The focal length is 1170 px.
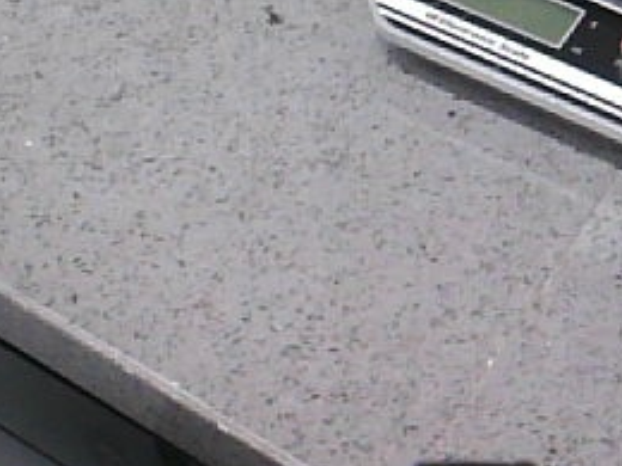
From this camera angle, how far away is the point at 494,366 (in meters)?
0.355

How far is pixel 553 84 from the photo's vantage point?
39.4 centimetres

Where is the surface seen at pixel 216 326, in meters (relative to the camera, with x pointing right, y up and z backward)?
(-0.029, -0.029, -0.366)

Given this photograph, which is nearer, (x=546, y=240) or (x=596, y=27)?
(x=546, y=240)

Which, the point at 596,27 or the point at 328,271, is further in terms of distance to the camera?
the point at 596,27

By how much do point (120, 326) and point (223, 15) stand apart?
0.459 ft

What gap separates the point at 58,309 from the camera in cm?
37.1

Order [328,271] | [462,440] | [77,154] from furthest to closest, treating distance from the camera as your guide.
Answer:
[77,154], [328,271], [462,440]

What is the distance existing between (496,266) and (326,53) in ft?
0.362

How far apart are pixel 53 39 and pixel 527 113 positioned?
0.176 m

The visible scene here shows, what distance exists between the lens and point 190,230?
1.273 feet

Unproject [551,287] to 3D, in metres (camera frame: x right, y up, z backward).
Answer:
(0.077, -0.018, -0.372)

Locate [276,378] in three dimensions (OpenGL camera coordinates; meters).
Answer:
(-0.010, -0.044, -0.355)

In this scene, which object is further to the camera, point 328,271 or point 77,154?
point 77,154

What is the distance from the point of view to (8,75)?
43.1cm

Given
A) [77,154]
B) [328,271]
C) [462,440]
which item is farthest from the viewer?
[77,154]

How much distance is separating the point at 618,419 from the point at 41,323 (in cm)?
17.8

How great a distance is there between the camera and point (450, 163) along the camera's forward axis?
1.322ft

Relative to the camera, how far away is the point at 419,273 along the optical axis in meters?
0.376

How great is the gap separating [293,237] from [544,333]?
0.087m

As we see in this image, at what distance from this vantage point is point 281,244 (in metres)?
0.384

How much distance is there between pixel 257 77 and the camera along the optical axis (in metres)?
0.428

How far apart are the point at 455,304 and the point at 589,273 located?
4.5 cm
